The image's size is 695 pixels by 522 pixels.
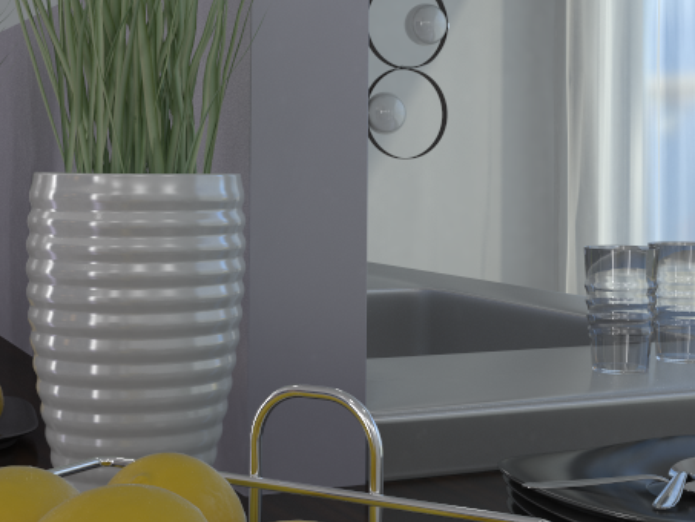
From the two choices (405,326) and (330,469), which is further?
(405,326)

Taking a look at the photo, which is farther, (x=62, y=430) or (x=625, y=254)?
(x=625, y=254)

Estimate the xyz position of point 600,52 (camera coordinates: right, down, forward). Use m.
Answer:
(1.07, -0.88, 5.70)

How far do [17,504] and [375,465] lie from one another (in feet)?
0.39

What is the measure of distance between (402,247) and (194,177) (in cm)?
498

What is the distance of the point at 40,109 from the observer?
1743 millimetres

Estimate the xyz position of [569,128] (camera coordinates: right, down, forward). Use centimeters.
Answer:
(96, -57, 583)

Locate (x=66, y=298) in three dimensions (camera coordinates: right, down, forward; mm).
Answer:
(-181, 24, 886)

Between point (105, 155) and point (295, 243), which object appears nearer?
point (105, 155)

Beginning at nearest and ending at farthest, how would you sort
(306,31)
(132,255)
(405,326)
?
(132,255)
(306,31)
(405,326)

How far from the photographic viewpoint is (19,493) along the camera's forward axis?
1.42 feet

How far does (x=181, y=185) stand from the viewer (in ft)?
2.90

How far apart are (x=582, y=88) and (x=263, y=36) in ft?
16.1

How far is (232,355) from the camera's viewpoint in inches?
37.1

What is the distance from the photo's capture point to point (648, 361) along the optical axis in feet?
4.28

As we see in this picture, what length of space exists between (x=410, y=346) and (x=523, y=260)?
3.95 metres

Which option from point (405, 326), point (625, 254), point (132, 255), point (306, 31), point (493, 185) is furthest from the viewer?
point (493, 185)

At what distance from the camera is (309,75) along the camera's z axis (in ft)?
3.45

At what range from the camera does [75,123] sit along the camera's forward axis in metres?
0.92

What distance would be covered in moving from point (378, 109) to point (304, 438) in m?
3.98

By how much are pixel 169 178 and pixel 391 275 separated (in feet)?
5.13

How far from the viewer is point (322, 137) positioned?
3.48ft

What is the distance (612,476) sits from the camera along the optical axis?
943 millimetres
